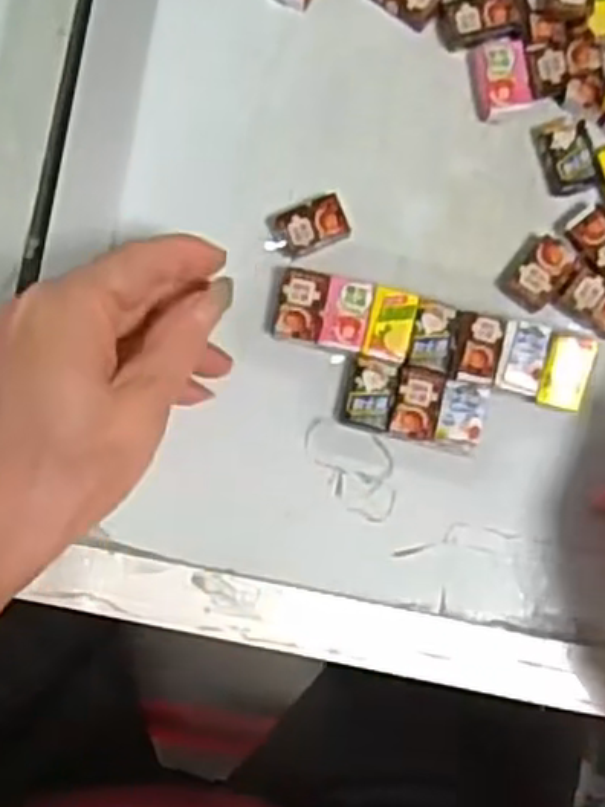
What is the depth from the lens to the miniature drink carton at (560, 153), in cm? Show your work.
Edge pixels: (555, 118), (579, 195)
True span parallel to the image plane ≈ 3.0 cm
Span in the image = √((579 − 555)² + (195 − 118)²) = 81 px
Focal length ≈ 990 px
Depth = focal length × true span ÷ span in the image = 990 × 3.0 ÷ 81 = 36.7 cm
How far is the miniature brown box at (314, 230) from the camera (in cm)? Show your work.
Edge pixels: (267, 246), (345, 211)
True span parallel to the image plane ≈ 3.2 cm
Span in the image = √((345 − 267)² + (246 − 211)²) = 85 px
Depth = focal length × true span ÷ span in the image = 990 × 3.2 ÷ 85 = 37.3 cm
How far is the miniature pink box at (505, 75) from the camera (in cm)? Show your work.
Edge pixels: (492, 41), (507, 116)
True span parallel to the image plane ≈ 2.9 cm
Span in the image = √((507 − 492)² + (116 − 41)²) = 76 px
Depth = focal length × true span ÷ span in the image = 990 × 2.9 ÷ 76 = 37.8 cm
